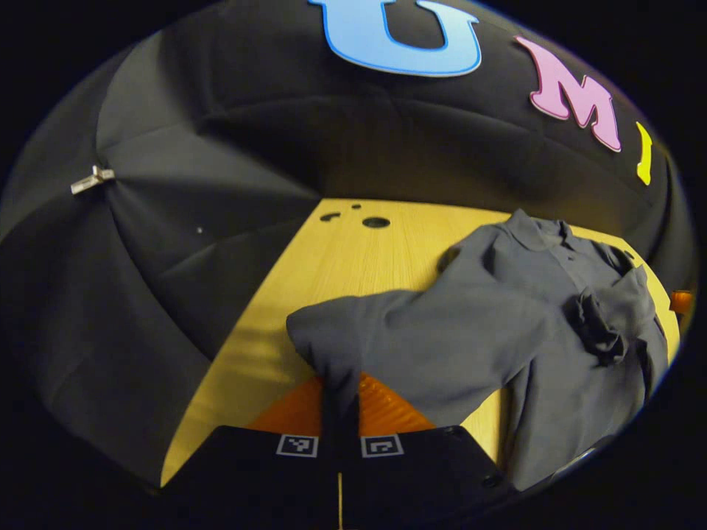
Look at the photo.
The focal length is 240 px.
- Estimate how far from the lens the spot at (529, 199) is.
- approx. 17.1 in
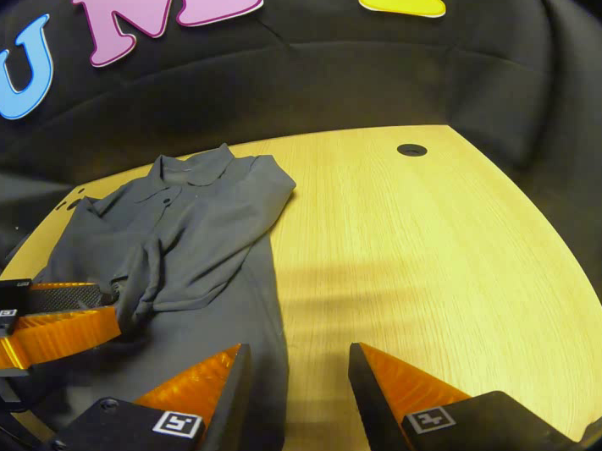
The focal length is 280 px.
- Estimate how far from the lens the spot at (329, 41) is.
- approx. 15.4 in
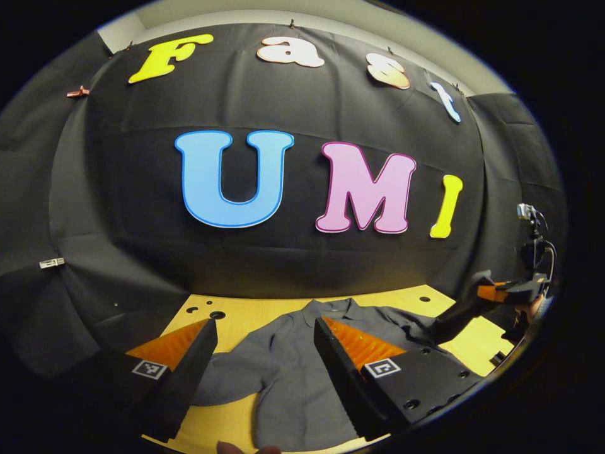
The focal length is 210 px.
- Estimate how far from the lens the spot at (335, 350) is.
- approx. 3.8 in
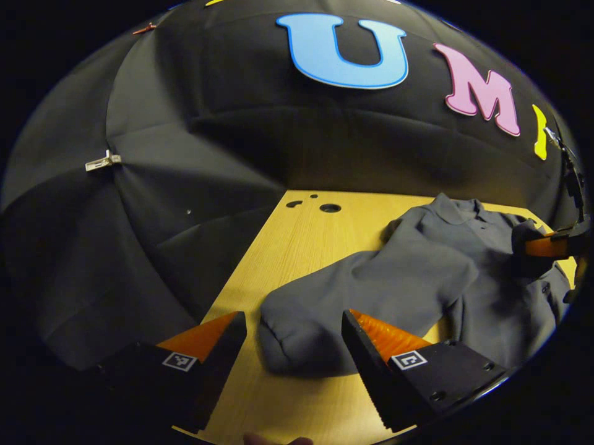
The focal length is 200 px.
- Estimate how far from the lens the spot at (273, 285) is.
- approx. 10.1 in
